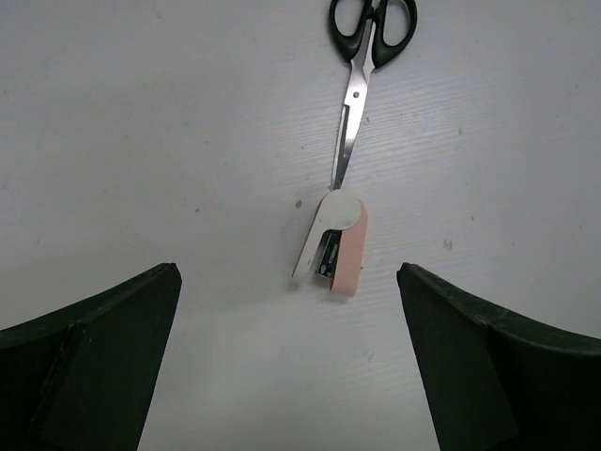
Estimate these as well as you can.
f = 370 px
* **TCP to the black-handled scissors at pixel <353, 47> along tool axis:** 18 cm
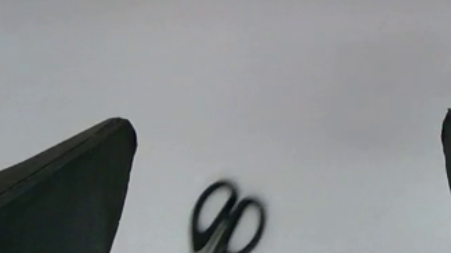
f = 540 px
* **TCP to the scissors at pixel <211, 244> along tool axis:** 8 cm
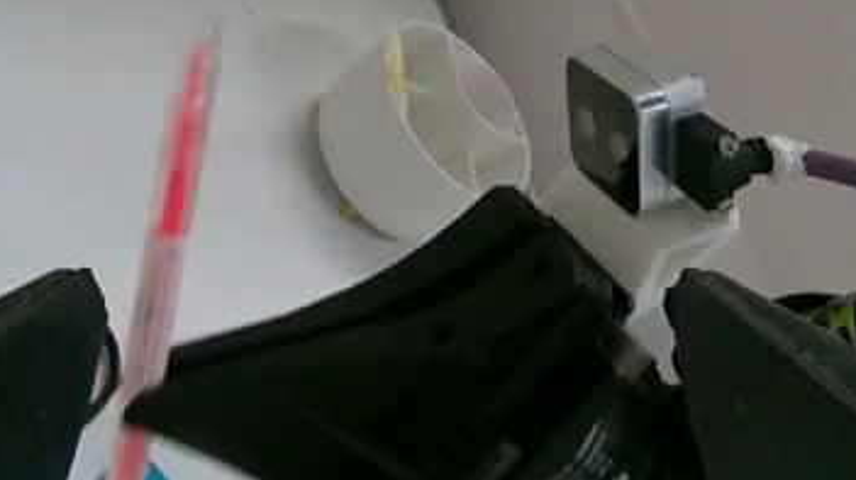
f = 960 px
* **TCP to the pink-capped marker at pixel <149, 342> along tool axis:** 3 cm
